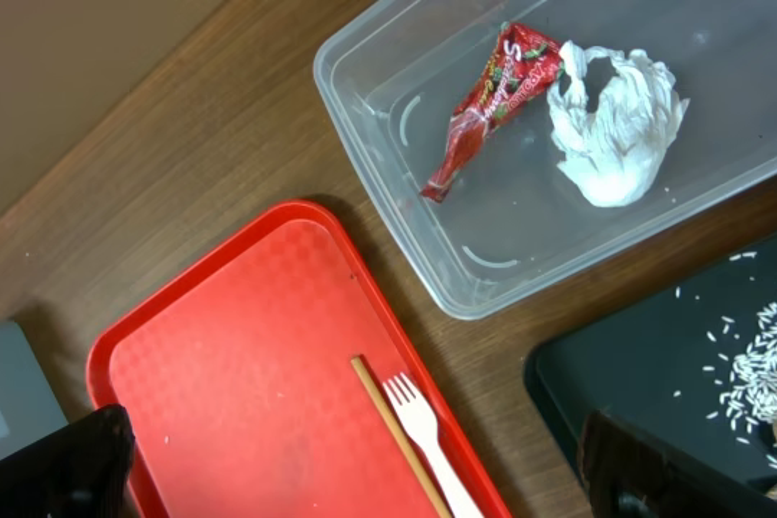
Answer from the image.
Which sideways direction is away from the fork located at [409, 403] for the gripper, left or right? left
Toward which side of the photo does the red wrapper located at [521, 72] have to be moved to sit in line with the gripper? left
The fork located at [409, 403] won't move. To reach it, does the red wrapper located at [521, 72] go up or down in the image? down
